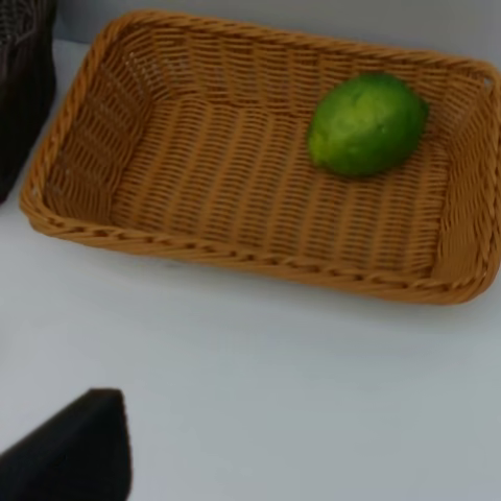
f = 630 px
Under 18 cm from my fingertips to the tan basket seen at column 172, row 156? True or false?
false
how far forward must the claw go to be level with the green fruit
Use a full sentence.
For the fingertips to be even with the green fruit, the arm must advance 34.0 cm.
Do I correct left or right to get aligned with the green fruit? Use a full sentence.
To reach the green fruit, the hand has to go right.
